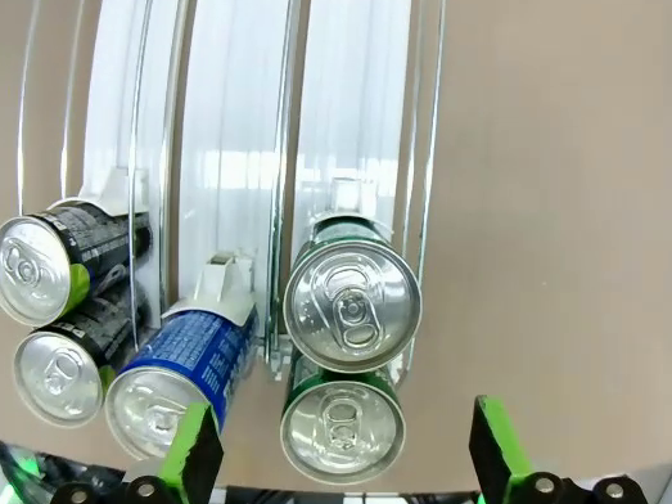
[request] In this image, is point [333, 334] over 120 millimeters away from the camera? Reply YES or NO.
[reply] YES.
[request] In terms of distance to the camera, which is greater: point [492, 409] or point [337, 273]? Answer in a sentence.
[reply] Depth comparison of point [492, 409] and point [337, 273]: the farther is point [337, 273].
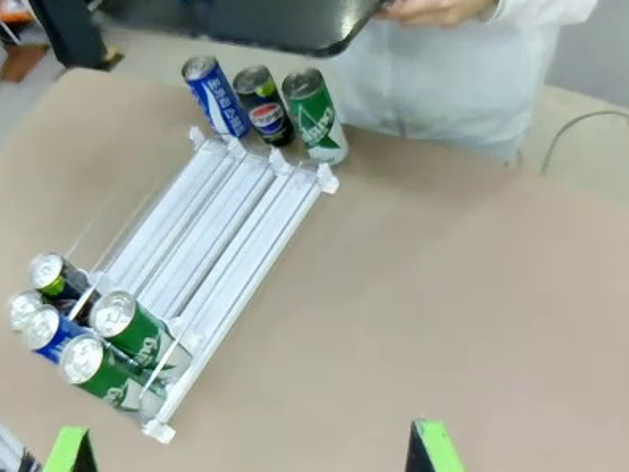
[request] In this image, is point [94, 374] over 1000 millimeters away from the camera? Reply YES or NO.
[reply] NO.
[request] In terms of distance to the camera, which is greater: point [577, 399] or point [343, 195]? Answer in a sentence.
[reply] Depth comparison of point [577, 399] and point [343, 195]: the farther is point [343, 195].
